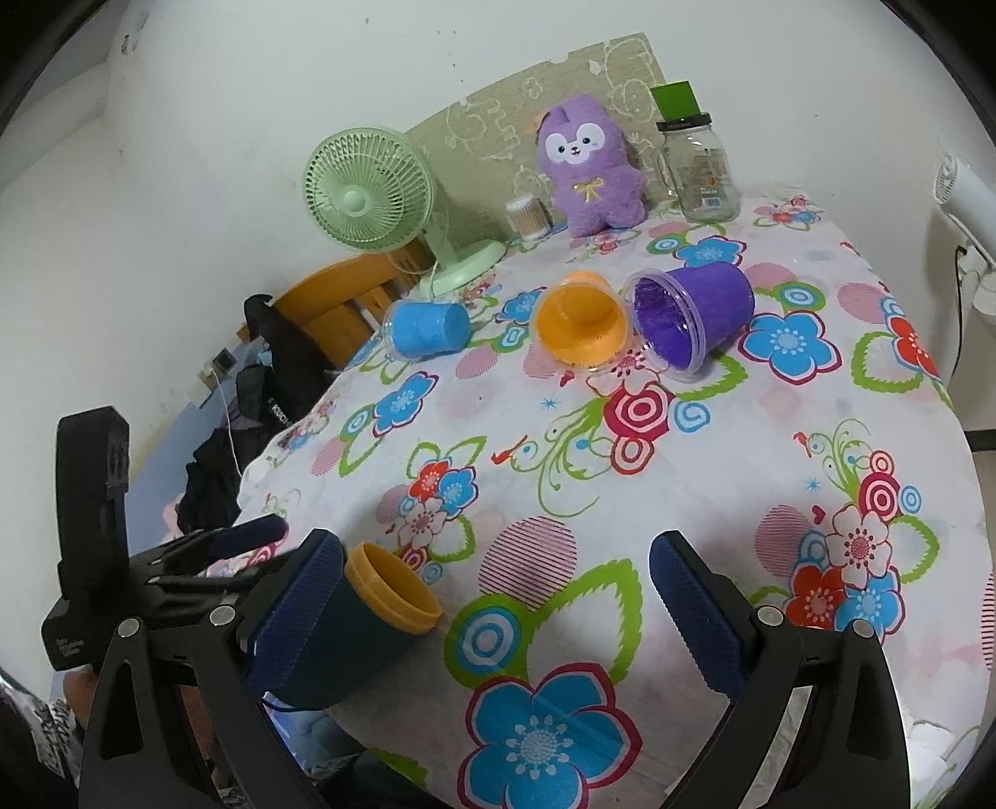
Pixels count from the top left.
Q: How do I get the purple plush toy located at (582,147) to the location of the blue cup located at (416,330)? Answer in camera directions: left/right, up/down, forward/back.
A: Left by 20.7 cm / down by 28.0 cm / back by 1.2 cm
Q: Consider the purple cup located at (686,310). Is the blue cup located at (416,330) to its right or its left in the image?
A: Left
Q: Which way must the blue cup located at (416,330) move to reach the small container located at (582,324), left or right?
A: Right
